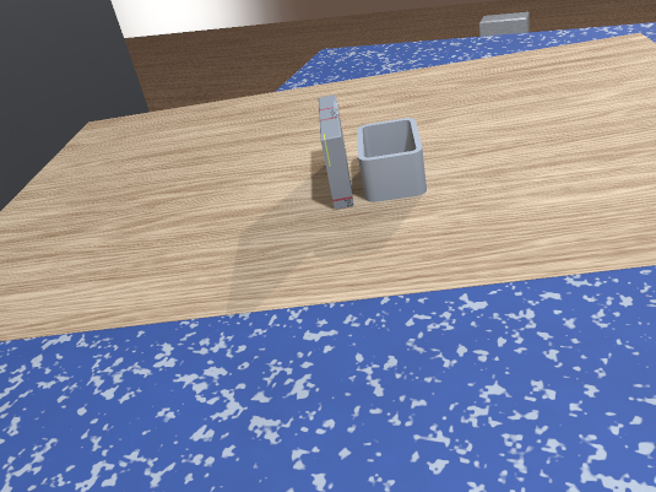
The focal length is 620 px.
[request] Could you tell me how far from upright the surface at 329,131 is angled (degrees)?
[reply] 89 degrees
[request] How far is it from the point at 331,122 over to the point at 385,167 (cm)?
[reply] 5.5 cm
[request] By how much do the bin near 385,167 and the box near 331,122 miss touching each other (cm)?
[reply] 0.9 cm
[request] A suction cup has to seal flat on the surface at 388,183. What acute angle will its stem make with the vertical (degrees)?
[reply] 90 degrees
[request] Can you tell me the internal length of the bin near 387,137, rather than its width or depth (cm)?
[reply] 6.2 cm
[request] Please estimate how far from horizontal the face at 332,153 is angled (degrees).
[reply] 90 degrees
